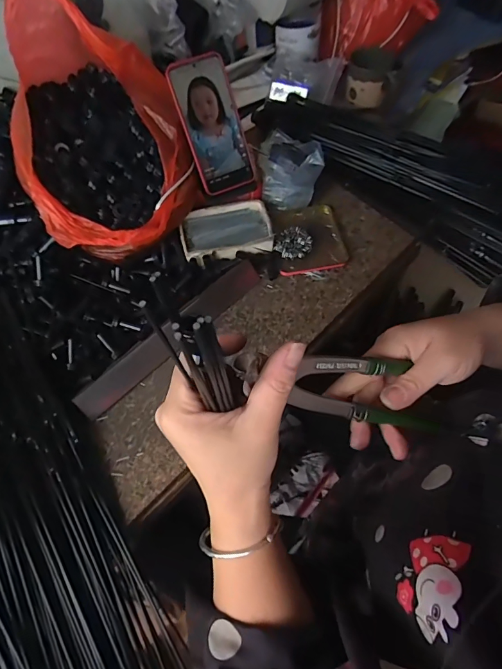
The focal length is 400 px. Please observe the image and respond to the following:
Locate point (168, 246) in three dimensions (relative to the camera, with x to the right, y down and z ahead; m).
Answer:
(-0.118, -0.126, 0.567)

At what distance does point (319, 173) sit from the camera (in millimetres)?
599

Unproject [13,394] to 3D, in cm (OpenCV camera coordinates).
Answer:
(-27.2, 6.9, 45.3)

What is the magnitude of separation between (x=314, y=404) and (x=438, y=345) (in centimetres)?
10.2

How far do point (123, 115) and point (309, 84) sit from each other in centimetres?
38.9

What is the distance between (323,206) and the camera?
0.622 m

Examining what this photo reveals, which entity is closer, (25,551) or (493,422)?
(493,422)

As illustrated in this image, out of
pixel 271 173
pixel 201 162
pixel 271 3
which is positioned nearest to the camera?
pixel 201 162

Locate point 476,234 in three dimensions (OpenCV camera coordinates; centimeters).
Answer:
(31.9, -14.2, 55.9)

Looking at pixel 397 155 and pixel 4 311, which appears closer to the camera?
pixel 4 311

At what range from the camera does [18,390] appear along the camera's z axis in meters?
0.457

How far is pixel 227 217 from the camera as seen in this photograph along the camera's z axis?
1.960ft

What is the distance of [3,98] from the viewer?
661 millimetres

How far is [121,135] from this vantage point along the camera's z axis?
521 mm

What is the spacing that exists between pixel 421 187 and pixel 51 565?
653mm

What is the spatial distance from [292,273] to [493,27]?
3.281ft

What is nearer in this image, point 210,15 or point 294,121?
point 294,121

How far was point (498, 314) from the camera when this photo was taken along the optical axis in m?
0.315

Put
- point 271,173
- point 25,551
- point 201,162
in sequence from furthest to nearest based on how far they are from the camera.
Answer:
point 271,173 > point 201,162 > point 25,551

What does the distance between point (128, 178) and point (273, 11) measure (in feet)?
1.570

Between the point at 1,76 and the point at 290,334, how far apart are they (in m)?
0.645

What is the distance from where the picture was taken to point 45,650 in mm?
345

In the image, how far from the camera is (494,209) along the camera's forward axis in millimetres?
543
